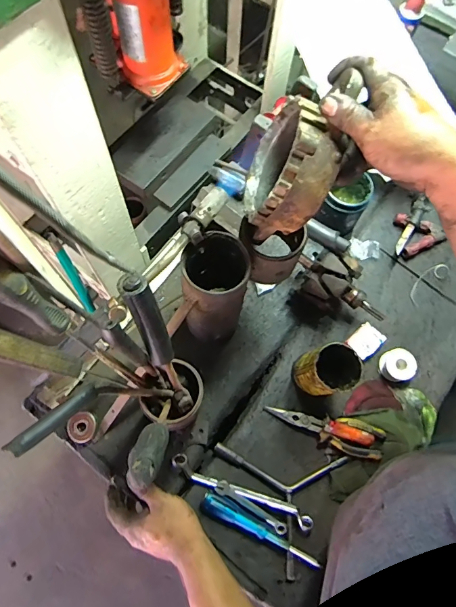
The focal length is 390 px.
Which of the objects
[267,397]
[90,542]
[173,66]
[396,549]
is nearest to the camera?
[396,549]

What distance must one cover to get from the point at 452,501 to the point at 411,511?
4.3 cm

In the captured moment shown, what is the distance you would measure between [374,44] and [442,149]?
0.687 metres

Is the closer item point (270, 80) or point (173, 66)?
point (173, 66)

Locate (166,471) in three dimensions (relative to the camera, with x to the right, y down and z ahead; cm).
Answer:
(-9.4, 25.7, 60.3)

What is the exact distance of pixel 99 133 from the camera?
1.974 feet

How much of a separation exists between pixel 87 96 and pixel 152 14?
0.893 ft

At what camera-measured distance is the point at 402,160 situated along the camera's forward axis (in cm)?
35.1

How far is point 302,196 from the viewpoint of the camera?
407mm

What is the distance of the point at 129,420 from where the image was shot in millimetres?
656

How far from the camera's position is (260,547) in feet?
1.895

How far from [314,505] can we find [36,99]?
68.8 centimetres

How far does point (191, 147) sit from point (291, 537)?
3.049 feet

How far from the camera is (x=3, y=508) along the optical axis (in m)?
1.266

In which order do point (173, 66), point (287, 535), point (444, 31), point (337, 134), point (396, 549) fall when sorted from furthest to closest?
point (444, 31) → point (173, 66) → point (287, 535) → point (337, 134) → point (396, 549)

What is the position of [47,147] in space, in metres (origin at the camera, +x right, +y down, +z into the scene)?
(-0.242, -0.210, 0.529)

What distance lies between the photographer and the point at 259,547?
577mm

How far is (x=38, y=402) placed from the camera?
626 millimetres

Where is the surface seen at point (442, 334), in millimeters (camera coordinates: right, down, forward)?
(398, 57, 732)

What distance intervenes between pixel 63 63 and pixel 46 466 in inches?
49.93

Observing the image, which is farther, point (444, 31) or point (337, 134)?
point (444, 31)

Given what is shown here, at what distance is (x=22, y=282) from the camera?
0.335 metres
